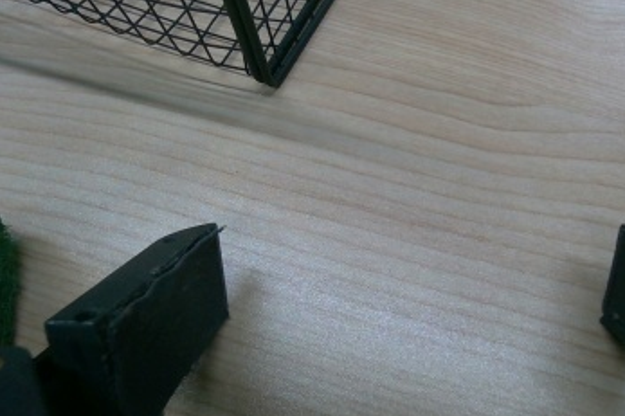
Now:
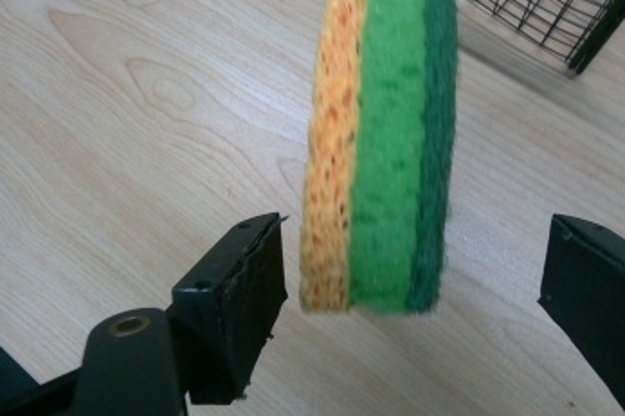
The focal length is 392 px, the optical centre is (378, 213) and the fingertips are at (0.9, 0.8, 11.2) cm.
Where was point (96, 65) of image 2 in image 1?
out of view
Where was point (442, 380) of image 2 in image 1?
out of view
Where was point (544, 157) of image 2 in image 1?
[239, 206]
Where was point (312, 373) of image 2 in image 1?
out of view
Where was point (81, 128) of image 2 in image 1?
out of view
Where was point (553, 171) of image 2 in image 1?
[254, 224]
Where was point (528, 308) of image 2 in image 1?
out of view
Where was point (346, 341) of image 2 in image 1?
out of view
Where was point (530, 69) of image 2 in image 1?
[211, 96]
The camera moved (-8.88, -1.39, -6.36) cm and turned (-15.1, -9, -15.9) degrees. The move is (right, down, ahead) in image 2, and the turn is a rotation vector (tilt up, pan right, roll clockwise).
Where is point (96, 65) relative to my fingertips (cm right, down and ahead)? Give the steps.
In image 1: out of view, so can't triangulate
Estimated depth ≈ 19.7 cm
Right of the camera = (x - centre x) · depth / focal length = (96 - 378) · 19.7 / 392 = -14.2 cm
Down from the camera = (y - centre y) · depth / focal length = (65 - 213) · 19.7 / 392 = -7.4 cm
Offset = (right, down, depth) - fingertips = (-14.2, -7.4, 19.7) - (0.9, 0.8, 11.2) = (-15.1, -8.2, 8.5) cm
Is that point where the fingertips would close? no
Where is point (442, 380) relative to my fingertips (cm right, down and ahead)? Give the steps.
In image 1: out of view, so can't triangulate
Estimated depth ≈ 15.6 cm
Right of the camera = (x - centre x) · depth / focal length = (442 - 378) · 15.6 / 392 = 2.5 cm
Down from the camera = (y - centre y) · depth / focal length = (380 - 213) · 15.6 / 392 = 6.6 cm
Offset = (right, down, depth) - fingertips = (2.5, 6.6, 15.6) - (0.9, 0.8, 11.2) = (1.6, 5.8, 4.4) cm
Is that point where the fingertips would close? no
